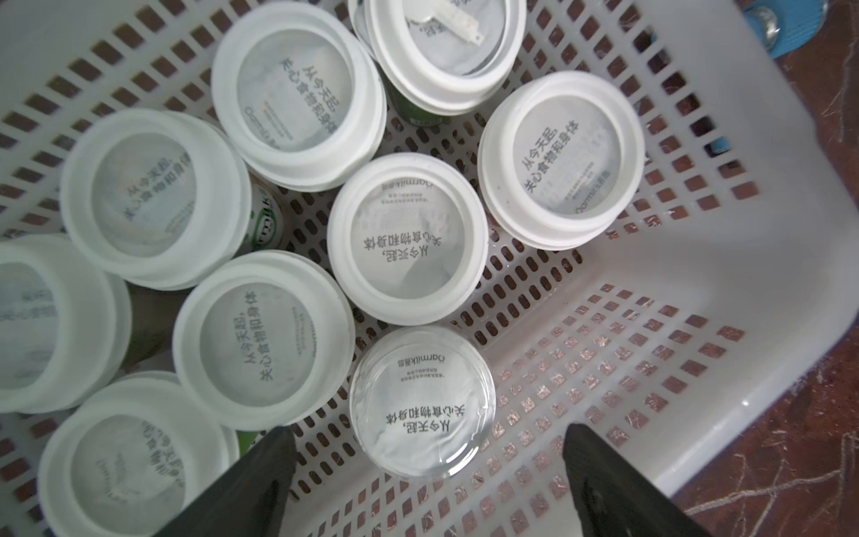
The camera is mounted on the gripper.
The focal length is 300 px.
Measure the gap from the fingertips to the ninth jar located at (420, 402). ~56 millimeters
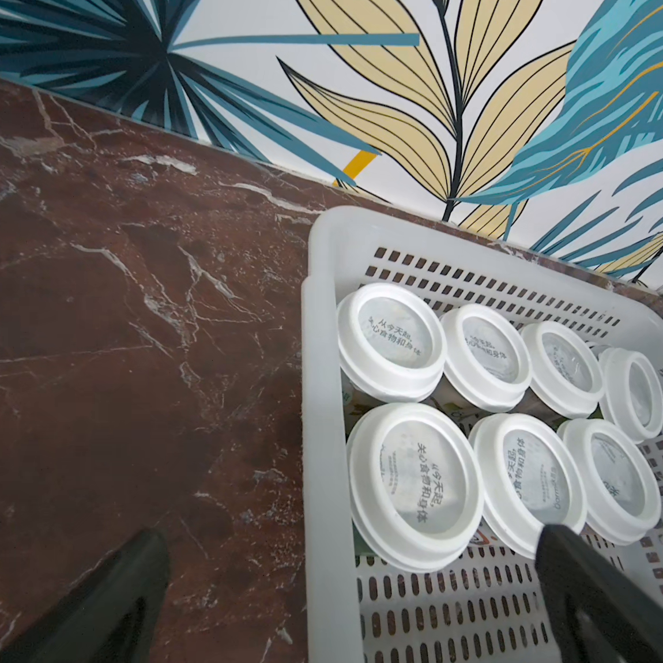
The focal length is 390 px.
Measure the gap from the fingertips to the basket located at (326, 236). ~148 millimeters
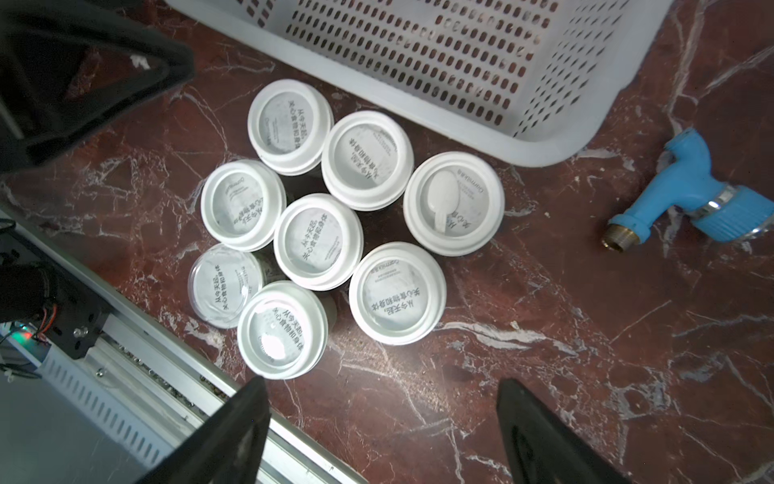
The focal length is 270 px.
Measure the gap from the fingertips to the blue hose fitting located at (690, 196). ~285 millimeters
